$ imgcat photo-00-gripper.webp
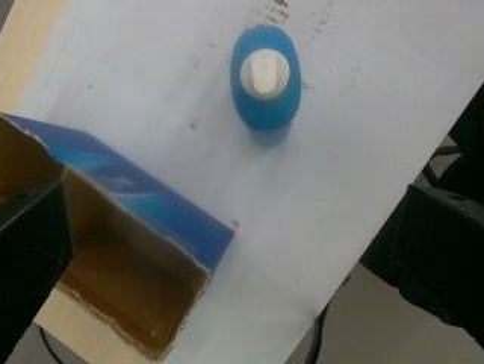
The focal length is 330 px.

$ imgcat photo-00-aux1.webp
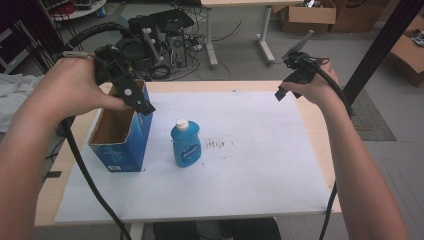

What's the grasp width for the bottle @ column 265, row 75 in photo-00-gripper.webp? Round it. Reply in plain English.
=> 2 inches wide.
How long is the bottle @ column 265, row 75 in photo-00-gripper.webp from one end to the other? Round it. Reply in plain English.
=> It measures roughly 3 inches.
